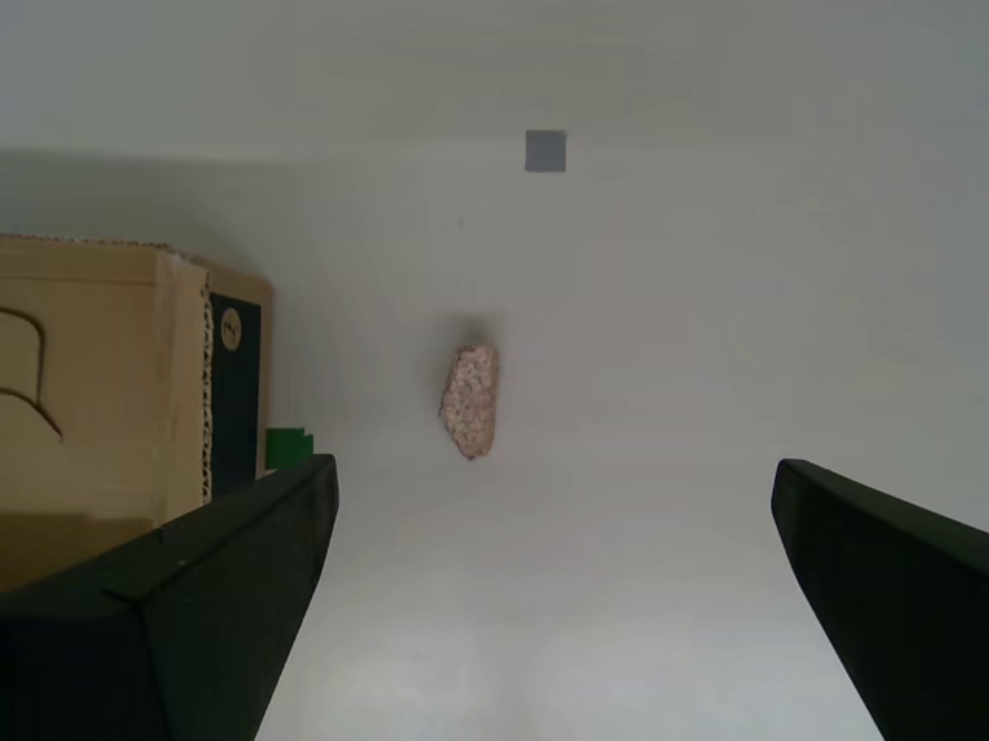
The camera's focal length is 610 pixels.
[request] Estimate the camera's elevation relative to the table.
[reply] around 36.9 centimeters
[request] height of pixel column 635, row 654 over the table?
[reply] around 0.0 centimeters
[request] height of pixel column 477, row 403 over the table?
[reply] around 3.2 centimeters
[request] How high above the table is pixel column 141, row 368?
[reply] around 1.5 centimeters
